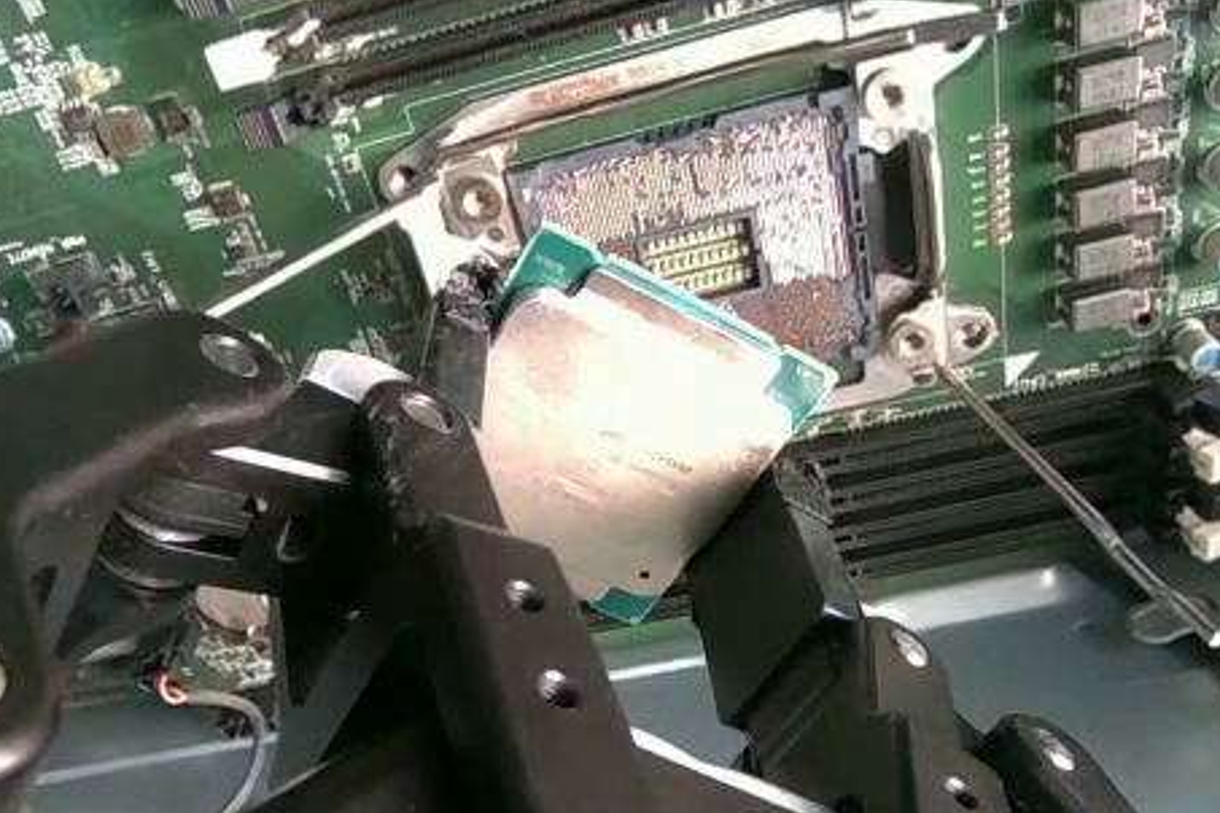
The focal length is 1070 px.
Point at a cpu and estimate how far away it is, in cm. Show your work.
Position in the image: (639, 386)
Endpoints: (490, 319), (732, 507)
Size in pixels = √((732 − 490)² + (507 − 319)²) = 306 px
Actual size ≈ 4.3 cm
Distance from the camera = focal length × actual size ÷ size in pixels = 1070 × 4.3 ÷ 306 = 15.0 cm
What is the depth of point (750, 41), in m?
0.171
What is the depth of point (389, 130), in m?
0.182
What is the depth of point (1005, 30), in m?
0.171
